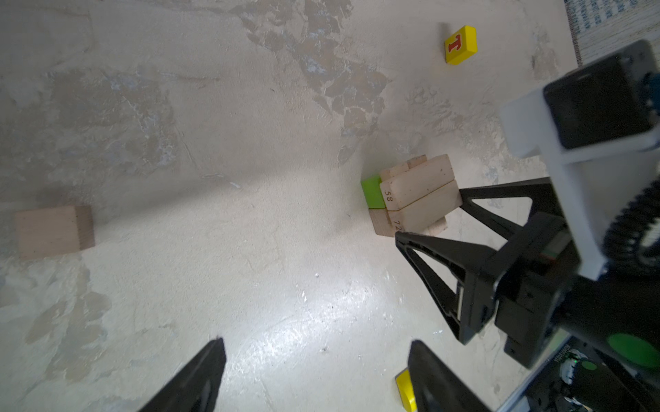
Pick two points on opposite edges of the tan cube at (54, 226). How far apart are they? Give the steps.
Physical size ≈ 2.9 cm
Edge pixels: (52, 207), (58, 255)
Size in pixels = √((58 − 52)² + (255 − 207)²) = 48 px
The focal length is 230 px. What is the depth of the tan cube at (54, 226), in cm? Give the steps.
Distance from the camera = focal length × physical size ÷ size in pixels = 230 × 2.9 ÷ 48 = 13.9 cm
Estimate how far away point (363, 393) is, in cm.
24.4
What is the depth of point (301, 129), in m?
0.232
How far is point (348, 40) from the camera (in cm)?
25.6
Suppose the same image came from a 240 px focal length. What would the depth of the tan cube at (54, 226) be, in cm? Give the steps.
Distance from the camera = focal length × physical size ÷ size in pixels = 240 × 2.9 ÷ 48 = 14.5 cm
